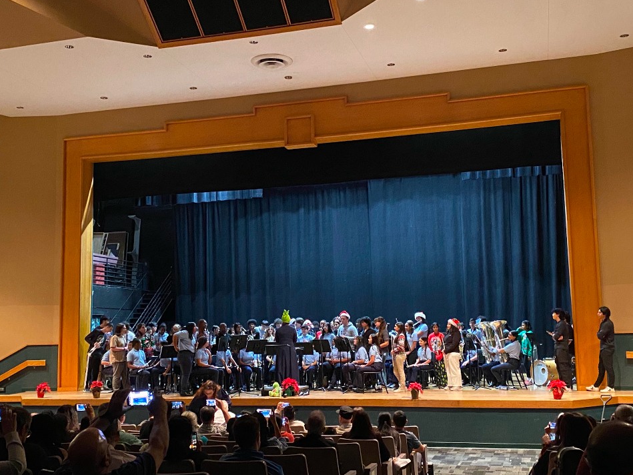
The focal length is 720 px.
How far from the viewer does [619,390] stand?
31.0ft

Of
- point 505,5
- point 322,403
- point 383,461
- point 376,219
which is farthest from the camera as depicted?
point 376,219

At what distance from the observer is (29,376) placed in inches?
467

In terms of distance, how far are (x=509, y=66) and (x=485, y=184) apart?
560cm

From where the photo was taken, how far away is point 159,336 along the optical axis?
13.2 metres

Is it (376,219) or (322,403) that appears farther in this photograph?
(376,219)

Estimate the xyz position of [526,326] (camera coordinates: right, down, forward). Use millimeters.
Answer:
(3424, 1451, 11891)

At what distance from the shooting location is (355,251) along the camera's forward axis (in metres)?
16.9

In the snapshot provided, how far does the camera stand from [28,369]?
11.9 metres

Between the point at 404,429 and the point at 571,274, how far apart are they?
3.96m

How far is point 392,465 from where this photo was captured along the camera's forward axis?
220 inches

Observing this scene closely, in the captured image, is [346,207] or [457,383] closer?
[457,383]

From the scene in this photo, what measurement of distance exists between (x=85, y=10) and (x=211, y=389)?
16.3 ft

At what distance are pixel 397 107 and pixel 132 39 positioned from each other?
399cm

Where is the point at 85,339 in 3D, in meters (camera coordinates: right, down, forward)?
(-3.66, 1.61, 11.42)

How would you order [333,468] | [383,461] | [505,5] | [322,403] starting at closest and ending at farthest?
1. [333,468]
2. [383,461]
3. [505,5]
4. [322,403]

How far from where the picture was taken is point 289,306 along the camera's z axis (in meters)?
17.2

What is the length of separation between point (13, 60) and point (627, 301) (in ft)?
28.9

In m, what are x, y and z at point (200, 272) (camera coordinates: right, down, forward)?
(-2.88, 0.87, 17.94)

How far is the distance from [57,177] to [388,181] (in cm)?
757

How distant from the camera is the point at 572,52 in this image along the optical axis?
393 inches

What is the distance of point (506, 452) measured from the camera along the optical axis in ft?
28.3
